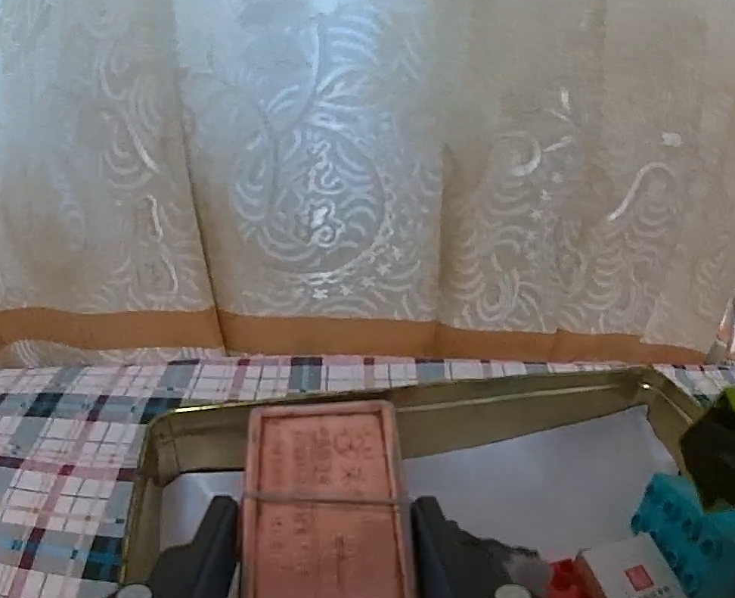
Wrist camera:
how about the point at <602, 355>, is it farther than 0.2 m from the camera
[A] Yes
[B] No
A
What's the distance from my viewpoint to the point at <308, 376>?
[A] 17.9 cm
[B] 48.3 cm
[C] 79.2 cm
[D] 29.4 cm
D
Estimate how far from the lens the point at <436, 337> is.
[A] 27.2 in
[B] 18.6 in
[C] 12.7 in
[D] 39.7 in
C
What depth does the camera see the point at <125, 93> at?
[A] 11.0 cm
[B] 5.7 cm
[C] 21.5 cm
C
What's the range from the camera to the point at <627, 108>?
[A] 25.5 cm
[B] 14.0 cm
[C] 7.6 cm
A
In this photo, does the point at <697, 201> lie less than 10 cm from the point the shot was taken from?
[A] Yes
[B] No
B
